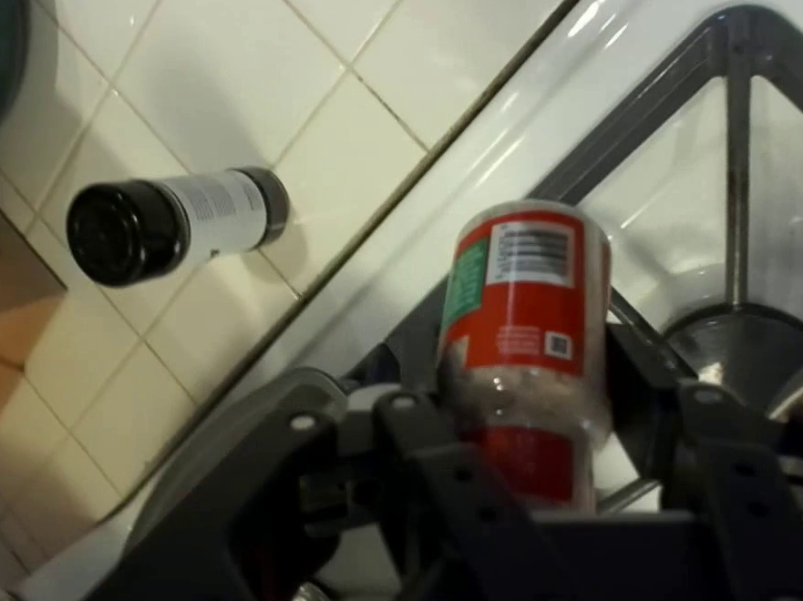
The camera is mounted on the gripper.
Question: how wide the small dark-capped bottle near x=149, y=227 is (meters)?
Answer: A gripper closing on the small dark-capped bottle near x=149, y=227 needs an opening of about 0.04 m.

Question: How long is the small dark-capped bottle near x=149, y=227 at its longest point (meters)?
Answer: Judging from the image, the small dark-capped bottle near x=149, y=227 is about 0.11 m long.

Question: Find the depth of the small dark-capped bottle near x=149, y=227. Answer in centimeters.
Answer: The distance from the camera to the small dark-capped bottle near x=149, y=227 is 27 cm.

